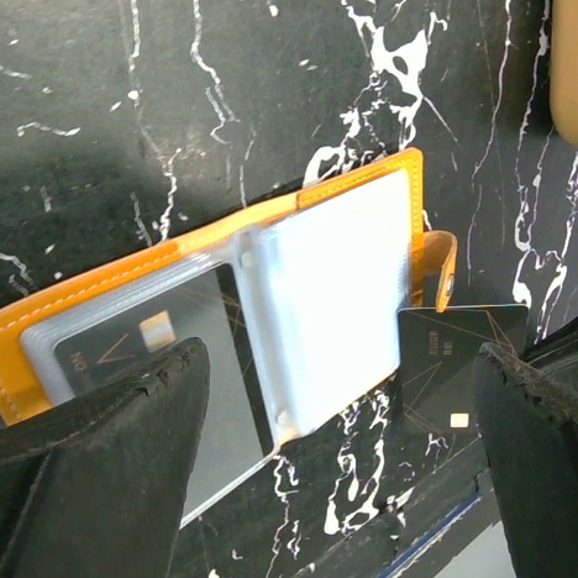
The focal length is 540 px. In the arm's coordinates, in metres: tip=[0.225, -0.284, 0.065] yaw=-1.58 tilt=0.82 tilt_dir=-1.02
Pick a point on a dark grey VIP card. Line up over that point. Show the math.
Dark grey VIP card: pixel (446, 336)
Spot straight below the gripper: (262, 301)
Offset right in the picture ≈ 0.078 m
Offset up in the picture ≈ -0.038 m
Picture right, in the arm's axes = (cos(yaw), sin(yaw)) = (cos(-1.58), sin(-1.58)) = (-0.009, -1.000)
Picture up, in the arm's axes = (-sin(yaw), cos(yaw)) = (1.000, -0.009)
Move = offset right · picture right + offset up · picture up = 0.078 · (-0.009, -1.000) + (-0.038) · (1.000, -0.009) = (-0.039, -0.078) m
Target = tip + move = (0.225, -0.284) + (-0.039, -0.078) = (0.186, -0.362) m
Distance to move = √((-0.039)² + (-0.078)²) = 0.087 m
Already lined up (within 0.02 m)? 0.087 ≥ 0.02, so no
